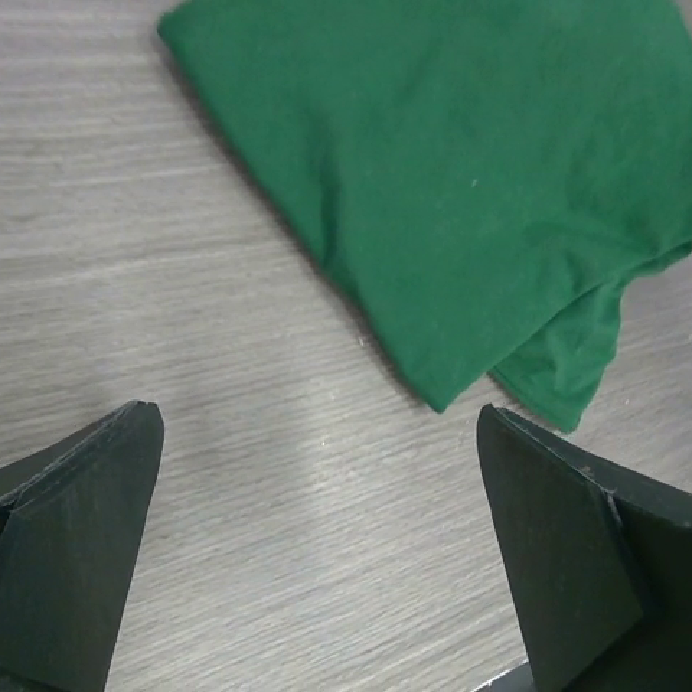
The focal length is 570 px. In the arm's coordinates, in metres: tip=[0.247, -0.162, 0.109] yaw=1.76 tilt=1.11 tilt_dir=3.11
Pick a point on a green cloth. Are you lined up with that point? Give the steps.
Green cloth: pixel (482, 165)
Going straight down, the gripper lands at: (231, 431)
Gap right in the picture ≈ 0.107 m
Gap up in the picture ≈ 0.124 m
Picture right, in the arm's axes = (cos(yaw), sin(yaw)) = (cos(1.76), sin(1.76)) = (-0.188, 0.982)
Picture up, in the arm's axes = (-sin(yaw), cos(yaw)) = (-0.982, -0.188)
Move = gap right × picture right + gap up × picture up = 0.107 × (-0.188, 0.982) + 0.124 × (-0.982, -0.188) = (-0.142, 0.082) m
Target = tip + move = (0.247, -0.162) + (-0.142, 0.082) = (0.105, -0.080) m
Distance to move = √((-0.142)² + 0.082²) = 0.164 m
Lined up (within 0.02 m)? 0.164 ≥ 0.02, so no
